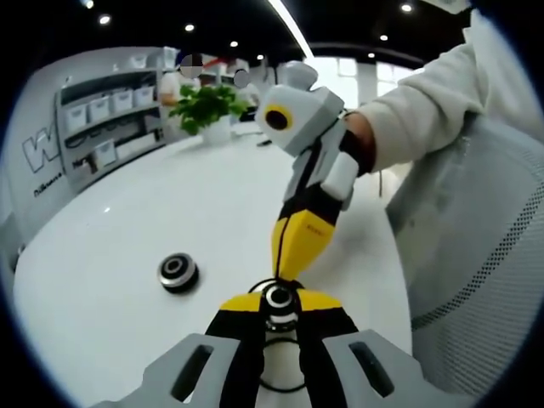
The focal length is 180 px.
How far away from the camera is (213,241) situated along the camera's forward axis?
205 millimetres

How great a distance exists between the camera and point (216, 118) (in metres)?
0.662

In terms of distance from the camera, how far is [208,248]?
0.640 ft

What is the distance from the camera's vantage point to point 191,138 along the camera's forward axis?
1.121 metres

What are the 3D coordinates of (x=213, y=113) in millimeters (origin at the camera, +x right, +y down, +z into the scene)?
(-261, -394, 643)

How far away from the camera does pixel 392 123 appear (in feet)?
0.489

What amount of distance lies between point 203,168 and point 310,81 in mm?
393

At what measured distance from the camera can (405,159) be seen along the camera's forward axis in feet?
0.569

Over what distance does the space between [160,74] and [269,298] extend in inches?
108.61

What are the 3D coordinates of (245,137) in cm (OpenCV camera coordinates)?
(-15.6, -35.4, 84.1)

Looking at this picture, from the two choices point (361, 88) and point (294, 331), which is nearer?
point (294, 331)

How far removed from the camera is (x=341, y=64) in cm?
360.9

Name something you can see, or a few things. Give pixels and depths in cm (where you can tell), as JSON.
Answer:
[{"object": "thin black rubber ring", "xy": [277, 390]}, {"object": "small metal wheel", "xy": [279, 298], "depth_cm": 12.1}]

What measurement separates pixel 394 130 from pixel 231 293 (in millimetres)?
231

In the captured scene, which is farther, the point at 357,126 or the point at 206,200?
the point at 206,200

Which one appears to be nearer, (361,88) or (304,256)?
(304,256)

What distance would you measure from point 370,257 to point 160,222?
296 mm

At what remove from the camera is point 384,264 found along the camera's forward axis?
155 millimetres
